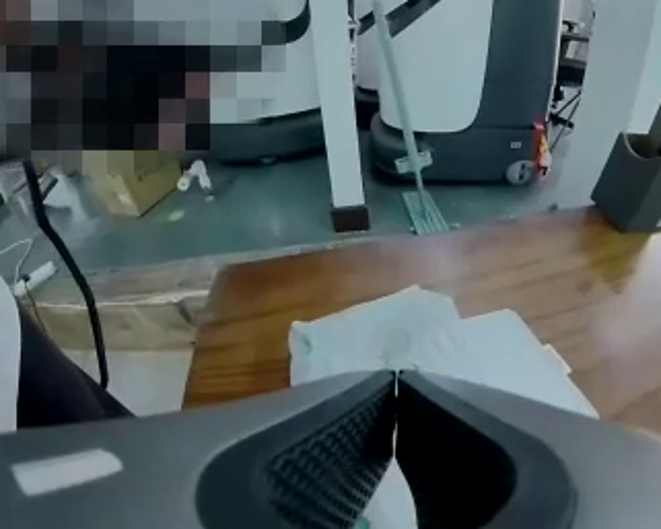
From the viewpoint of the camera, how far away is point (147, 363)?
3.849 feet

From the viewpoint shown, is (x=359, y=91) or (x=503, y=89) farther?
(x=359, y=91)

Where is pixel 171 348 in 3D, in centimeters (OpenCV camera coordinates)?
(-60.6, 32.7, 116.5)

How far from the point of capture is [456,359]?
0.494 ft

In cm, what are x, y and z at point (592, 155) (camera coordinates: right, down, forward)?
(82.6, -33.3, 72.3)

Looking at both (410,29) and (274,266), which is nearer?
(274,266)

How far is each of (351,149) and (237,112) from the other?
0.786m

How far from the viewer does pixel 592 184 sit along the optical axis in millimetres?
752

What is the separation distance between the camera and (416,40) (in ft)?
2.768

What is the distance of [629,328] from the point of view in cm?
18.9

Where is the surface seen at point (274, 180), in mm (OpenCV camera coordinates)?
(-262, -379, 1396)

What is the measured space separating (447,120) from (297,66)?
737 millimetres

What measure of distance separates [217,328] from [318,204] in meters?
0.977

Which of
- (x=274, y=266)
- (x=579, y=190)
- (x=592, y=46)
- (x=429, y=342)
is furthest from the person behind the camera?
(x=579, y=190)

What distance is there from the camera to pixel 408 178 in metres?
1.248

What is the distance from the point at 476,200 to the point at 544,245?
91.1 centimetres

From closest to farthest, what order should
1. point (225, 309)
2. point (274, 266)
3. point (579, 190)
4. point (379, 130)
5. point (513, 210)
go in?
point (225, 309)
point (274, 266)
point (579, 190)
point (513, 210)
point (379, 130)

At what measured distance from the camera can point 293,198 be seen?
126.4 cm

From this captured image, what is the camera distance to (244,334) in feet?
0.879

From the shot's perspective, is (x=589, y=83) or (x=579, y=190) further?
(x=579, y=190)

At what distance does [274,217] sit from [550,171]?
1.245 m

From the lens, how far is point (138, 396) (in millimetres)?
1082

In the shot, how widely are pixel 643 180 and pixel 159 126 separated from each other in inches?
17.14
